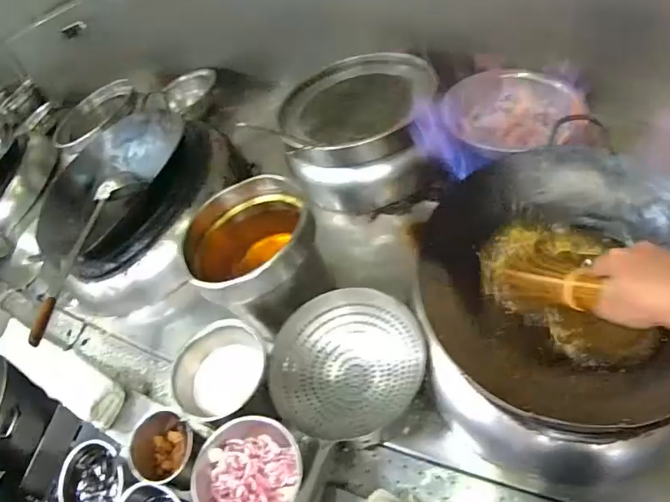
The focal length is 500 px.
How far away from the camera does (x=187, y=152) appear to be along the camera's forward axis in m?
1.11

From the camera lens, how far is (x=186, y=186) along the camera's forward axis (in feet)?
3.58

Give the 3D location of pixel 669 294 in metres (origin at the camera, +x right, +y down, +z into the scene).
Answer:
(0.265, 0.026, 0.335)

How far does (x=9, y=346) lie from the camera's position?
1067 millimetres

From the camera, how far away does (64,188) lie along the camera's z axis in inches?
46.78

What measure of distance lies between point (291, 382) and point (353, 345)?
112 millimetres

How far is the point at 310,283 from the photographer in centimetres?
87.5

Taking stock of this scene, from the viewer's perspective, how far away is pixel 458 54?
95.5 cm

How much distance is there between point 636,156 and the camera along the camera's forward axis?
69.1 cm

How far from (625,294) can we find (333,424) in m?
0.48

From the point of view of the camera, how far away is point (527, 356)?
62.1 cm

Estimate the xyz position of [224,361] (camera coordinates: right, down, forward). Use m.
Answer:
(-0.203, 0.192, 0.877)

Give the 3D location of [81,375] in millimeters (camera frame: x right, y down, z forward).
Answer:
(-510, 220, 878)

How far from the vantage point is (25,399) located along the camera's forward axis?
4.246 ft
